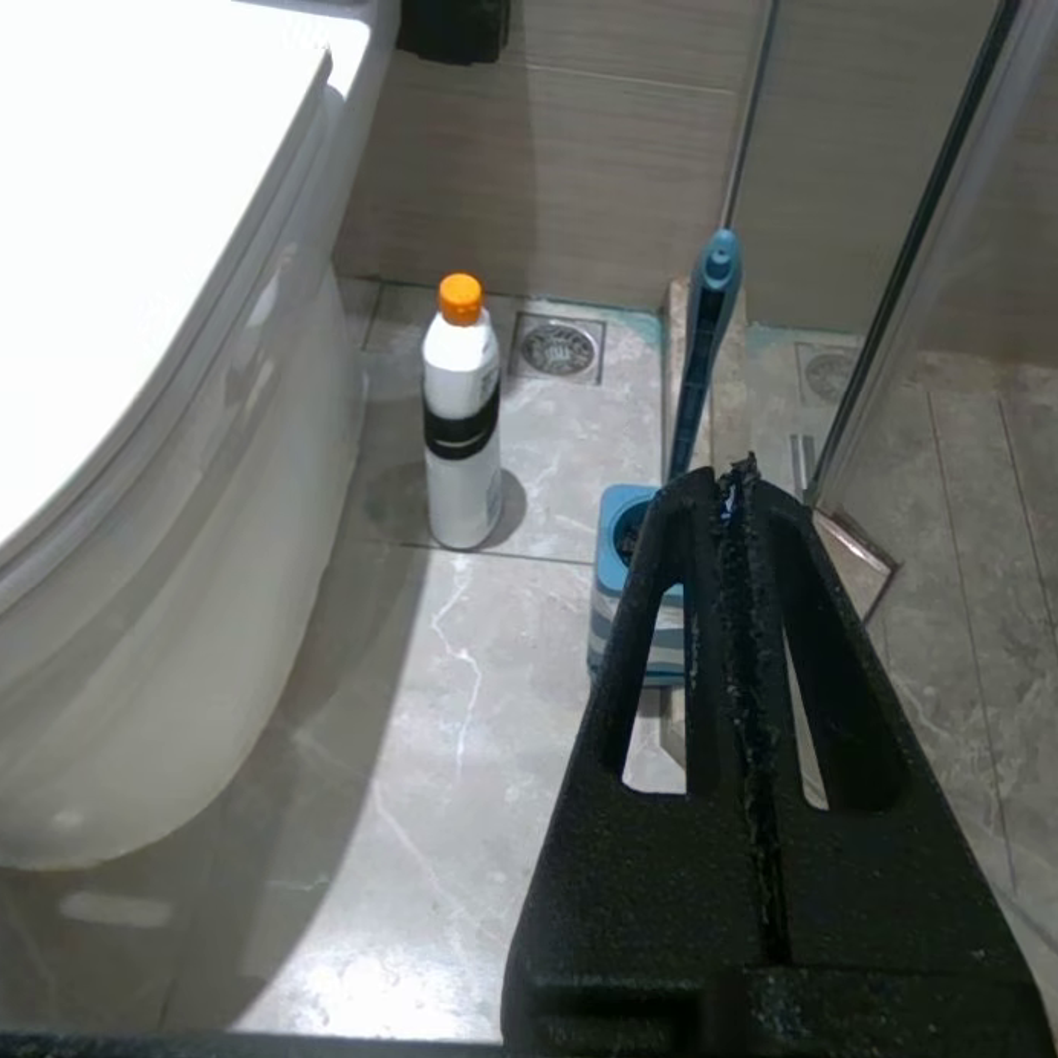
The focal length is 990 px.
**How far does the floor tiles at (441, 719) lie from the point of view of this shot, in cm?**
81 centimeters.

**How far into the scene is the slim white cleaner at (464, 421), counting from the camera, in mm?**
785 millimeters.

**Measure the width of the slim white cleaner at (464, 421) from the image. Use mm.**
62 millimeters.

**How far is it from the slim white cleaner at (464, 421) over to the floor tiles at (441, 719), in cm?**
24 centimeters.

